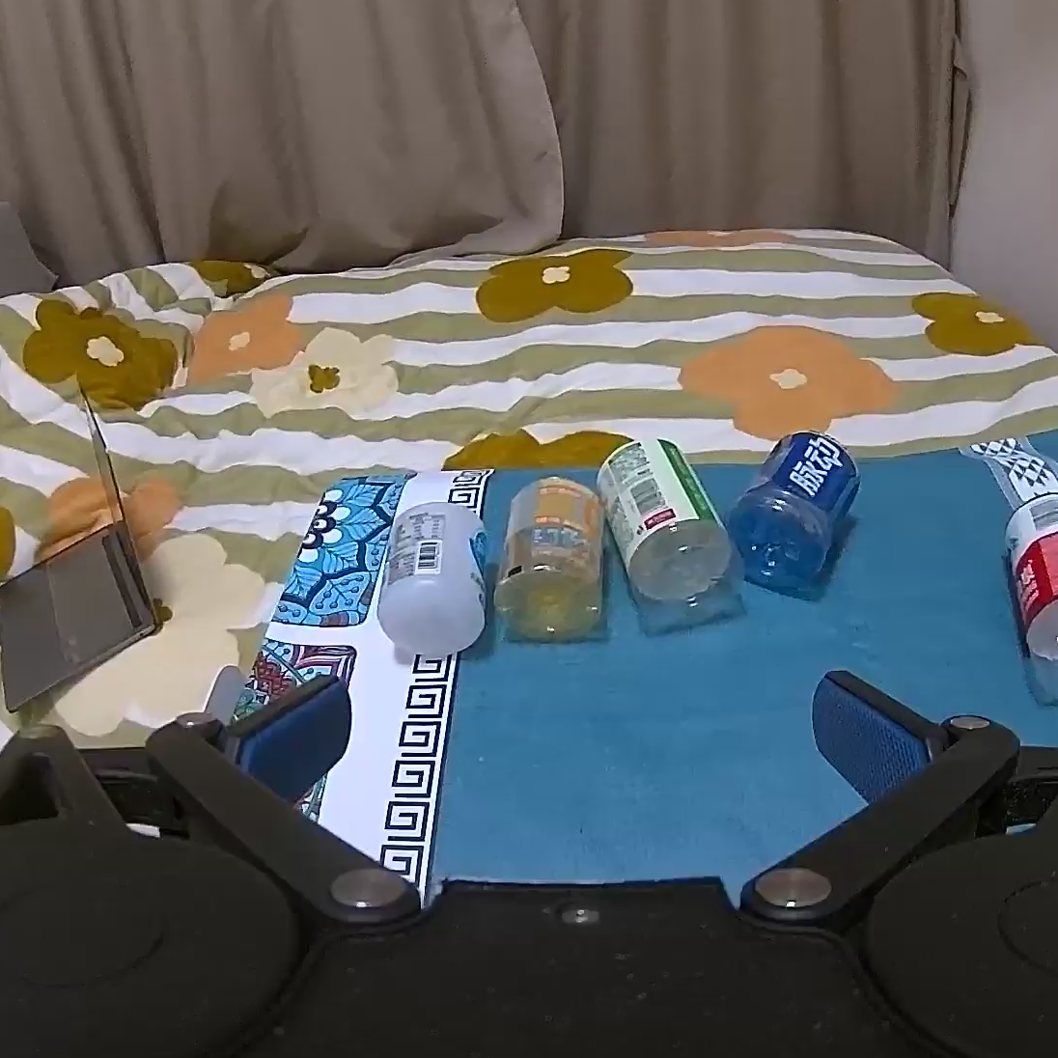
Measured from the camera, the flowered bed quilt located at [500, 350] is 1060 mm away.
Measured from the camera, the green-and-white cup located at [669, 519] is 396 mm away.
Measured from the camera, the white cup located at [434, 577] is 382 mm away.
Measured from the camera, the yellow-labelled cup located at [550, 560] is 386 mm away.
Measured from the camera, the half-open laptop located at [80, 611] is 699 mm away.
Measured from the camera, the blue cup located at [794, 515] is 398 mm away.
